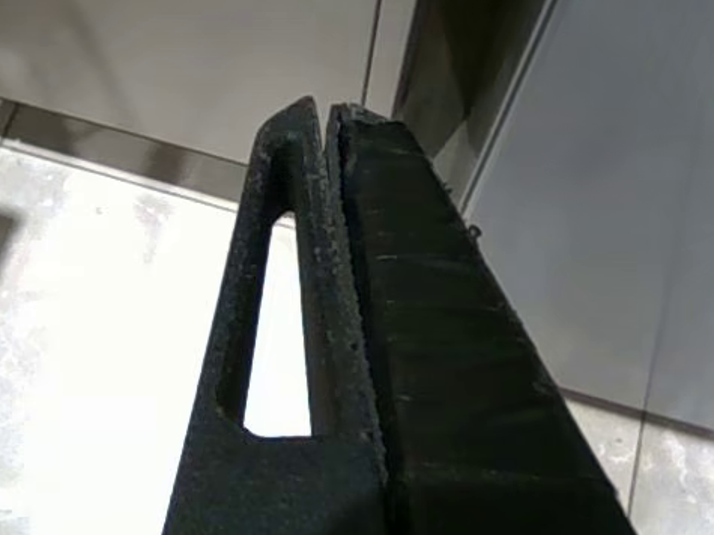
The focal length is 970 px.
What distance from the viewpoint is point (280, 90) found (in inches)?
24.71

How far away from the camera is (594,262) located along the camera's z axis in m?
0.560

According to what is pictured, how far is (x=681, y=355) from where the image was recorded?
67.7 centimetres

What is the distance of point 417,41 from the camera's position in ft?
1.790

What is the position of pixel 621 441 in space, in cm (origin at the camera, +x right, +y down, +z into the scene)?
(21.7, 14.1, 85.3)

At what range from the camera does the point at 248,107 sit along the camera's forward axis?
0.663 metres

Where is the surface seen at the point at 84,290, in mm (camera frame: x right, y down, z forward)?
(-227, 19, 810)

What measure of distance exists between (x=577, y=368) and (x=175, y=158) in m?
0.373

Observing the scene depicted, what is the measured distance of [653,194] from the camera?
0.465 m

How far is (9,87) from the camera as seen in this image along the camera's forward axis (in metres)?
0.728

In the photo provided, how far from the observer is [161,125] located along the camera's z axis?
0.723 metres

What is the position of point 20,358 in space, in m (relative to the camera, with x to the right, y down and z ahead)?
(-0.277, 0.075, 0.795)

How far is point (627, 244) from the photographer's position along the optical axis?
0.526 metres
